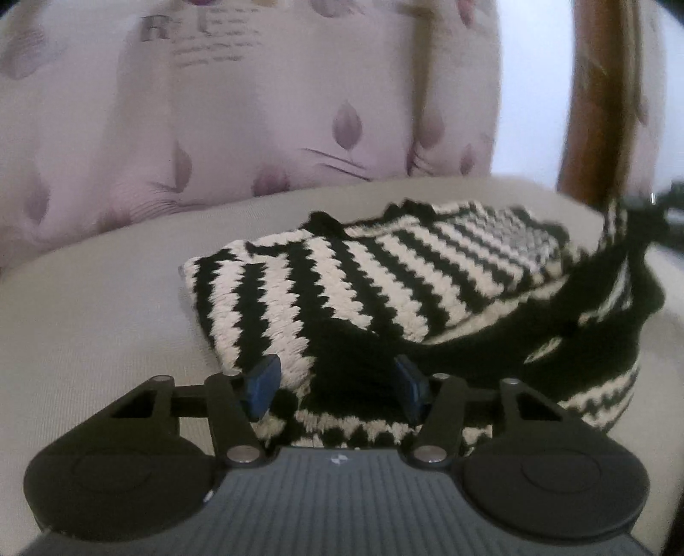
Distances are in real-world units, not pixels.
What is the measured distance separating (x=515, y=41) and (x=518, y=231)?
1.895ft

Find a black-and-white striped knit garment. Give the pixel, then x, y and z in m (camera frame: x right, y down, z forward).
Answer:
(385, 278), at (0.035, -0.006, 0.243)

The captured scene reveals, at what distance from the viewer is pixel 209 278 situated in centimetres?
24.0

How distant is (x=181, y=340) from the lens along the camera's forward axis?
22.2cm

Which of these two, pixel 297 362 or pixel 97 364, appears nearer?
pixel 297 362

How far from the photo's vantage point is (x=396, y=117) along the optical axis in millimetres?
506

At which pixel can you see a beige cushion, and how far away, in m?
(107,321), 0.233 m

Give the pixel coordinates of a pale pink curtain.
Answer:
(214, 107)

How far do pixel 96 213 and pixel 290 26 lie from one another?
0.394m

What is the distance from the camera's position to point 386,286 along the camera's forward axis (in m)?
0.234

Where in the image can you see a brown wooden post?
[590,107]

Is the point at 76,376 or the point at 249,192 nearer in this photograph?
the point at 76,376

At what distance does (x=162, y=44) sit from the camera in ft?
0.946

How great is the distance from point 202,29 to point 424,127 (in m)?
0.412

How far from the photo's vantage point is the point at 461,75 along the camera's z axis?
46.2 centimetres

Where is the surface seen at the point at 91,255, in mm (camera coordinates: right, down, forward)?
(-333, -42, 330)

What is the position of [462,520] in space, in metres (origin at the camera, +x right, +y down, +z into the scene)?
(0.021, 0.040, 0.040)

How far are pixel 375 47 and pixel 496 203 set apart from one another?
335mm

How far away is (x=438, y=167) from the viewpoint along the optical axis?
58.4 centimetres

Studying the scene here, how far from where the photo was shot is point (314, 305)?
0.210 m

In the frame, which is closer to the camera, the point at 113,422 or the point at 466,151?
the point at 113,422
